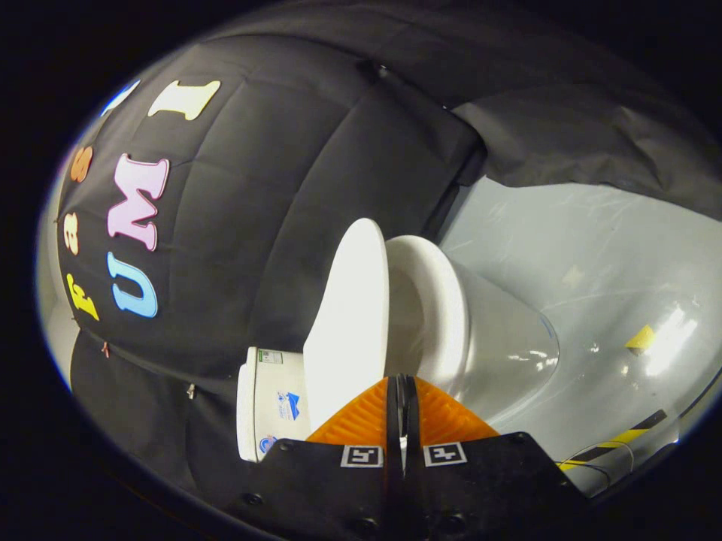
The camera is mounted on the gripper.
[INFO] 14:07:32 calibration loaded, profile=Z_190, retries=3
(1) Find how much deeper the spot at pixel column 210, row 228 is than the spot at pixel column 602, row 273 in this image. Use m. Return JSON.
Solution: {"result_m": 0.344}
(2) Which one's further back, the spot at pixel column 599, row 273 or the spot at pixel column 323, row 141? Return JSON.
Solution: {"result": "spot at pixel column 323, row 141"}
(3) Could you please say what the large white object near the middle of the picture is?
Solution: A toilet
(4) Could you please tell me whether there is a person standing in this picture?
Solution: No, there is no person in view.
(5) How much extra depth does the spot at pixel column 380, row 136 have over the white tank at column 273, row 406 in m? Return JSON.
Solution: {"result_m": 0.227}
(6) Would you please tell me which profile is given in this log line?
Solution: Z_190
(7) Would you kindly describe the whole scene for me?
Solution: This is a wide, fisheye view of a white toilet with its lid raised, standing on a shiny grey floor in front of dark fabric. Colourful letters are attached to the fabric on the left. A gripper with orange fingers and a black base reaches in from the bottom edge.
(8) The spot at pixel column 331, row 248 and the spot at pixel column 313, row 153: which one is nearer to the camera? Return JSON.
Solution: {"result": "spot at pixel column 313, row 153"}
